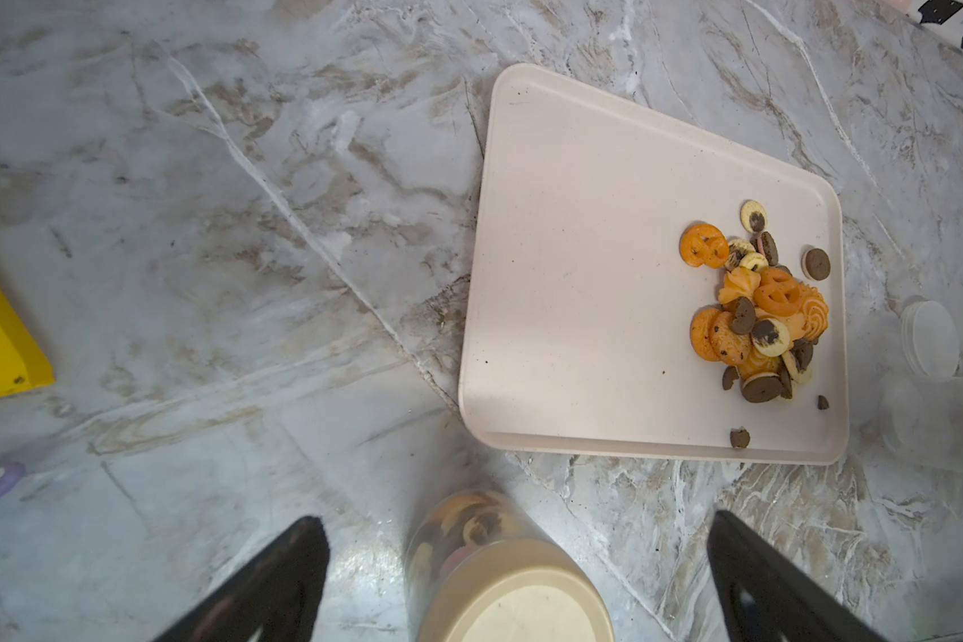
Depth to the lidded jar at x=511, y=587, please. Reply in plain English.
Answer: The distance between the lens and the lidded jar at x=511, y=587 is 14.9 cm.
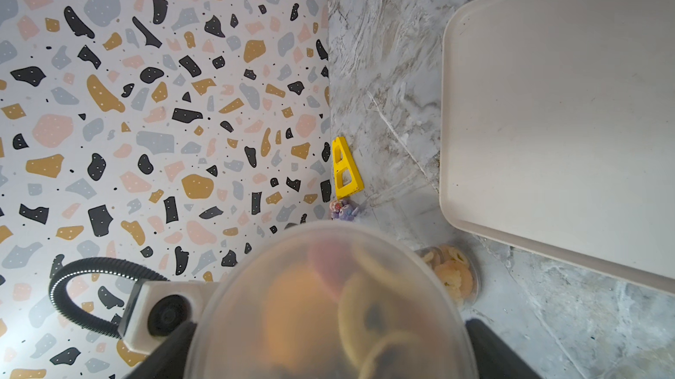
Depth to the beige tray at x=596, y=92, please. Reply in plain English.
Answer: The distance between the lens and the beige tray at x=596, y=92 is 26.3 cm.
